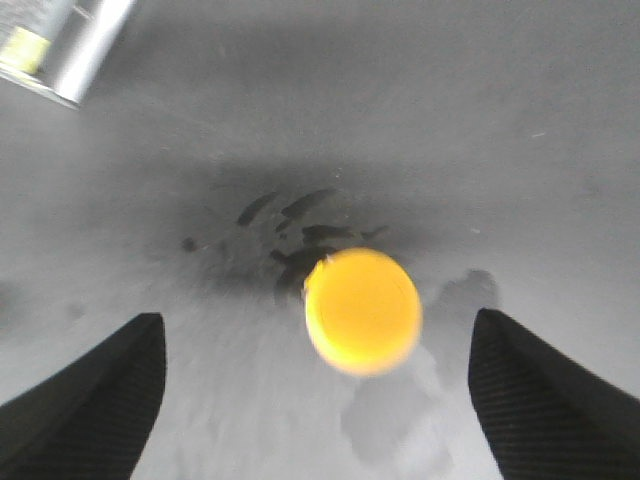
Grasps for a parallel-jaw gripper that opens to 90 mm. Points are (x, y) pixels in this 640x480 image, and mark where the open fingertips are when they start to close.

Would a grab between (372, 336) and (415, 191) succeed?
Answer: No

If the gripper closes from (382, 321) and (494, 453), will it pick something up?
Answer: No

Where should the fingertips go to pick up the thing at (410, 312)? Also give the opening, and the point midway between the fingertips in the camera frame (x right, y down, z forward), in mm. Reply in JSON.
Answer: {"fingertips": [[324, 379], [381, 234]], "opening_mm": 60, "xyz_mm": [13, 32, 194]}

